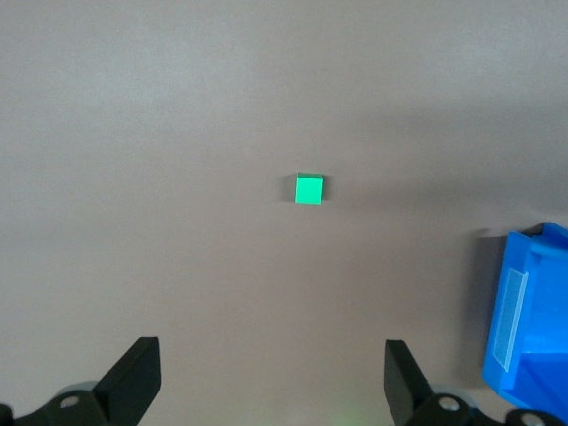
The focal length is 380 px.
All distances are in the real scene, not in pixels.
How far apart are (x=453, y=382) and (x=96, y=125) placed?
0.675 meters

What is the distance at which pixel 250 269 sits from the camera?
577mm

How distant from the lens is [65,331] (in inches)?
24.68

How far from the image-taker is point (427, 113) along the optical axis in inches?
19.71

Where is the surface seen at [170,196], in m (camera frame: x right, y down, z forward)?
(-0.163, -0.023, 0.553)

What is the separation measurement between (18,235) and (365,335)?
21.78 inches

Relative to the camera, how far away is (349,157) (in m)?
0.523

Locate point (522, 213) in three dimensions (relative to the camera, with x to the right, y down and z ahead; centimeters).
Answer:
(34.0, 0.1, 53.0)

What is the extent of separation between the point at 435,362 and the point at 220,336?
0.351 meters

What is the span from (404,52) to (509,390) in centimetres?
49.4

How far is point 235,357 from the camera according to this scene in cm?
62.3

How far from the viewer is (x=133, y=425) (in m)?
0.127

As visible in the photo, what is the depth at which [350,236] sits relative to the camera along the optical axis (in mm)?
554

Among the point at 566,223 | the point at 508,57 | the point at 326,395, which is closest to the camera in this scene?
the point at 508,57

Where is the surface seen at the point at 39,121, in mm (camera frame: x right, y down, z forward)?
(-334, -125, 534)

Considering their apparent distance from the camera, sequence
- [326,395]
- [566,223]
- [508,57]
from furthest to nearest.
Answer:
1. [326,395]
2. [566,223]
3. [508,57]

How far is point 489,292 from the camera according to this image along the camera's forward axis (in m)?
0.567

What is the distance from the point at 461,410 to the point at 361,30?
0.475m

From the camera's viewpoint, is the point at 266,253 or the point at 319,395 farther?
the point at 319,395

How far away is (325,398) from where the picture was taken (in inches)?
25.08

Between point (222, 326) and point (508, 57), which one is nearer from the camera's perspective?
point (508, 57)

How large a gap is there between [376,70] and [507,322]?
15.41 inches

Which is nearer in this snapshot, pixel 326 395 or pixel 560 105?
pixel 560 105
